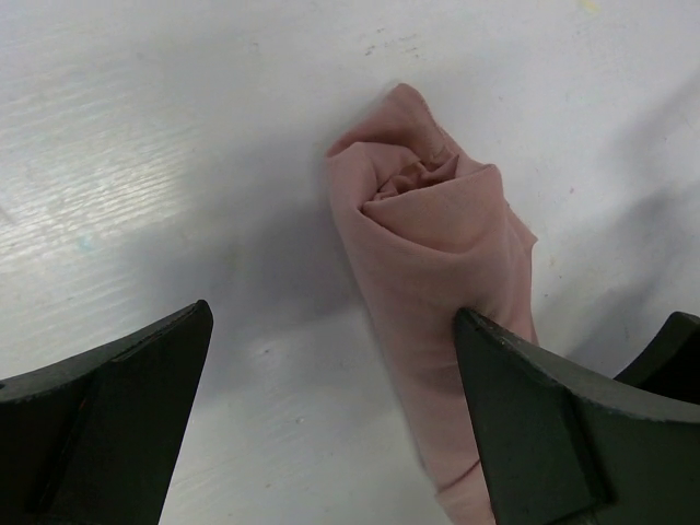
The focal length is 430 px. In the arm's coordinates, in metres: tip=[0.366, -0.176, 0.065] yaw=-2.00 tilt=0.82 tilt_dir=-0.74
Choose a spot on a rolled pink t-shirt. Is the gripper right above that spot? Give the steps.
Rolled pink t-shirt: pixel (438, 240)
Spot straight below the gripper: (301, 290)
Offset right in the image ≈ 0.031 m
Offset up in the image ≈ 0.028 m
Image right, in the arm's axes = (cos(yaw), sin(yaw)) = (cos(-2.00), sin(-2.00)) = (-0.416, -0.909)
Image up, in the arm's axes = (-sin(yaw), cos(yaw)) = (0.909, -0.416)
Move = offset right × image right + offset up × image up = 0.031 × (-0.416, -0.909) + 0.028 × (0.909, -0.416) = (0.013, -0.040) m
Target = tip + move = (0.366, -0.176) + (0.013, -0.040) = (0.379, -0.216) m
Length of the move = √(0.013² + (-0.040)²) = 0.042 m
Lined up (within 0.02 m)? 0.042 ≥ 0.02, so no
